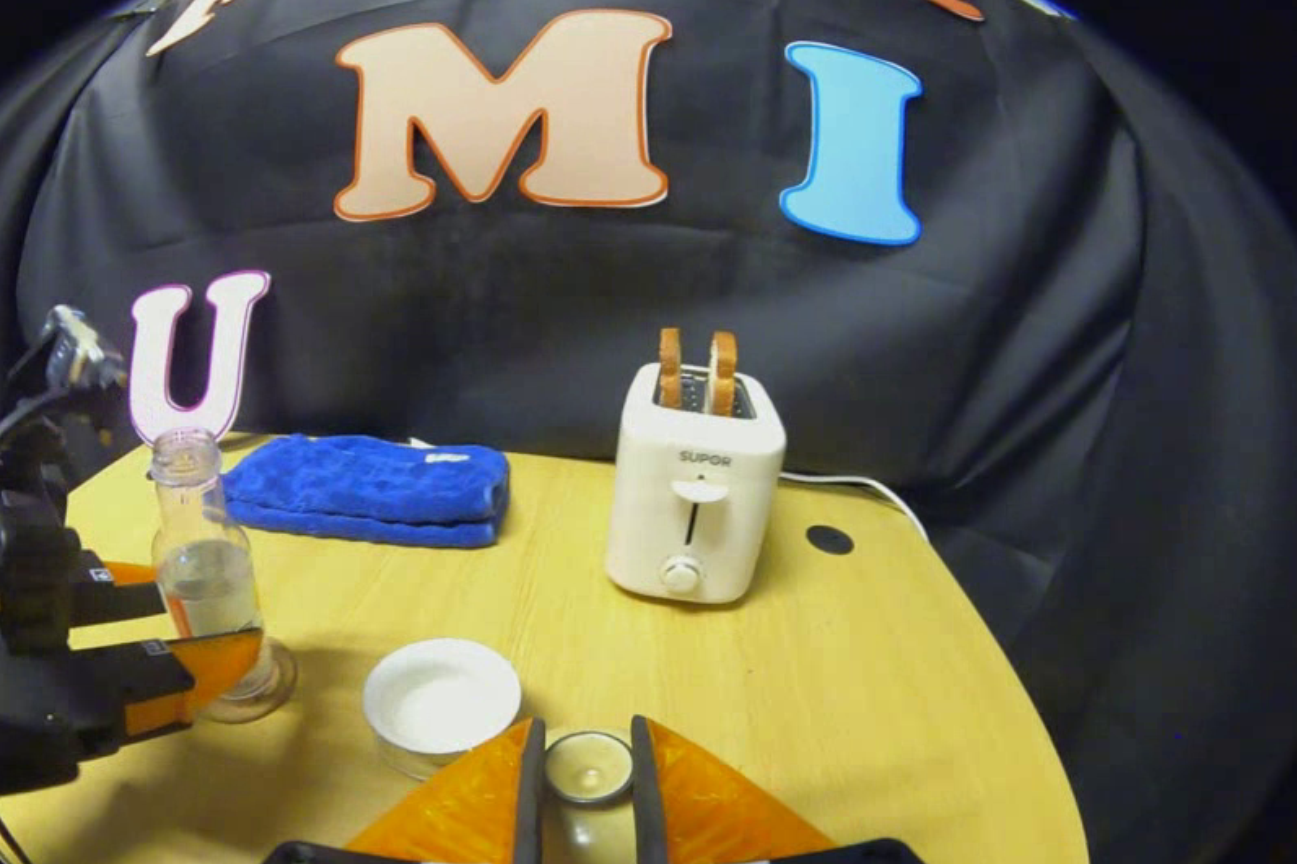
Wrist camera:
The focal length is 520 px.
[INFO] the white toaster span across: 4.7 inches
